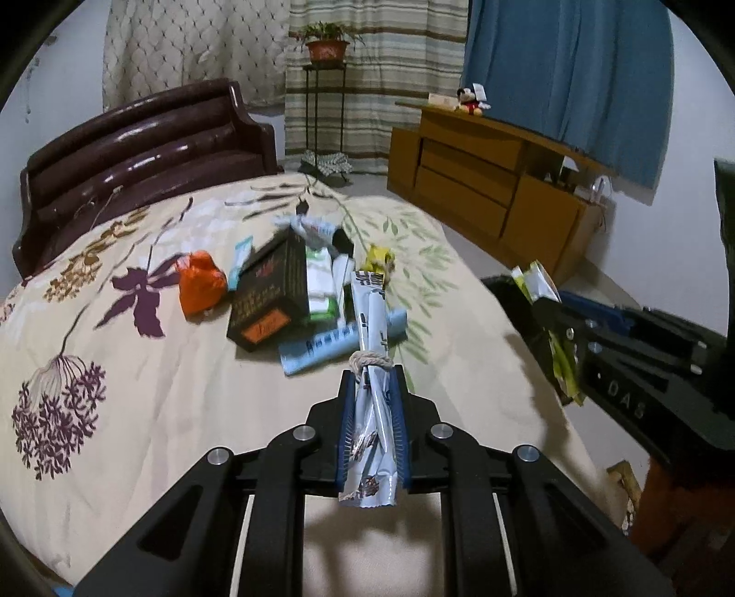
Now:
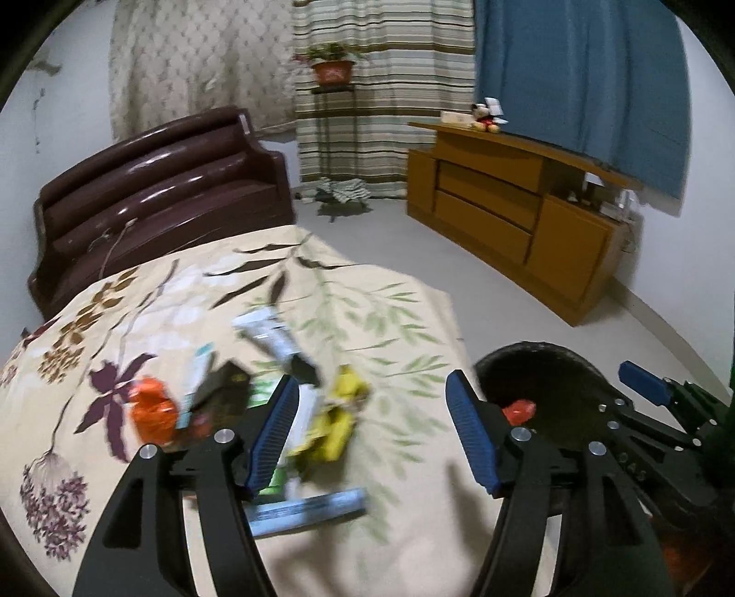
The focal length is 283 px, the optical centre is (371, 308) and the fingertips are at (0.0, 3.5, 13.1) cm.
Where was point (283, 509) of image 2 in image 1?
[335, 335]
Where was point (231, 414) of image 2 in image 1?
[296, 256]
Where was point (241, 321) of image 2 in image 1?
[280, 220]
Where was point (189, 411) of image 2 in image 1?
[238, 277]
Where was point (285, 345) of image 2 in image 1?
[329, 226]
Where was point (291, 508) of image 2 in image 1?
[343, 332]
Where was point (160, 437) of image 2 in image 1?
[210, 297]
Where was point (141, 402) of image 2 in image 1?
[196, 265]
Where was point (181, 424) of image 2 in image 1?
[230, 287]
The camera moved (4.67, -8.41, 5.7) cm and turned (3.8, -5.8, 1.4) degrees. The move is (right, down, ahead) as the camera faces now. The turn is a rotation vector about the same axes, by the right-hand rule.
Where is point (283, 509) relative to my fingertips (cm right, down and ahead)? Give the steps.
Same point in image 1: (335, 335)
Lens distortion: too large to triangulate
Depth ≈ 12.2 cm
Right of the camera ≈ -4.9 cm
Down from the camera ≈ 11.2 cm
From the fingertips = (right, down, depth) - fingertips = (-4.9, 11.2, 12.2) - (0.0, 3.5, 13.1) = (-4.9, 7.7, -0.9) cm
If I closed now, would that point be between the fingertips? no
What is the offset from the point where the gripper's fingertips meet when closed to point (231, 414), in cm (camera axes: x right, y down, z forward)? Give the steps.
Same point in image 1: (296, 256)
Lens distortion: too large to triangulate
Depth ≈ 13.8 cm
Right of the camera ≈ -8.0 cm
Down from the camera ≈ 6.0 cm
From the fingertips = (right, down, depth) - fingertips = (-8.0, 6.0, 13.8) - (0.0, 3.5, 13.1) = (-8.0, 2.5, 0.7) cm
If I closed now, would that point be between the fingertips? no
